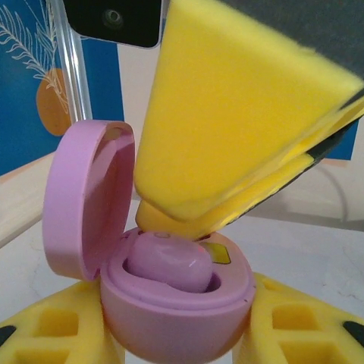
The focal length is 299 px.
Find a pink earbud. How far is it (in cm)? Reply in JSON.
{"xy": [166, 265], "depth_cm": 6.7}
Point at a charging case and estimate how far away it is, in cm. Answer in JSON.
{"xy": [174, 311], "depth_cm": 5.9}
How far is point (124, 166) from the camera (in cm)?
10.2
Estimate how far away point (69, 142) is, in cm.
6.1
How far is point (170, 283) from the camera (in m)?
0.066
